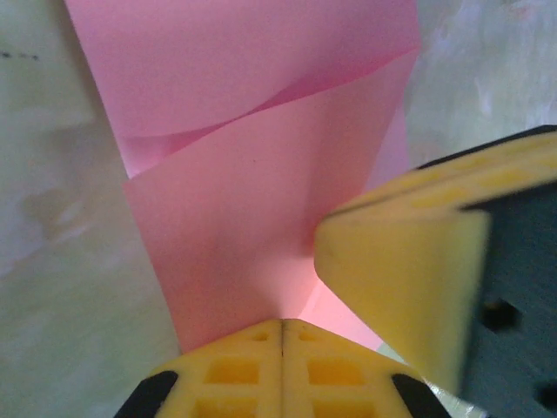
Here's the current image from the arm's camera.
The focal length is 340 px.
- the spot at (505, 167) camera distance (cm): 7.1
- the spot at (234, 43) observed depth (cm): 7.6
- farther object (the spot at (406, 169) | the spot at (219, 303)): spot at (406, 169)
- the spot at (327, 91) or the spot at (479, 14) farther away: spot at (479, 14)
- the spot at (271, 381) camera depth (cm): 6.1
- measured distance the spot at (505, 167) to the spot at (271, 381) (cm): 6.4
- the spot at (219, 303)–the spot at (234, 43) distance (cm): 6.0
